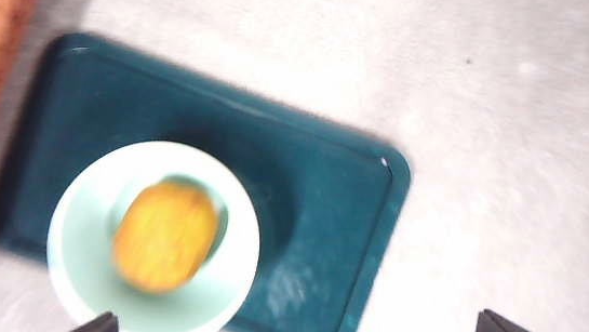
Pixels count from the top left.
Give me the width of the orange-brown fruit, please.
57 mm
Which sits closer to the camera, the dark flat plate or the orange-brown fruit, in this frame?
the orange-brown fruit
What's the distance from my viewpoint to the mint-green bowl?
298 mm
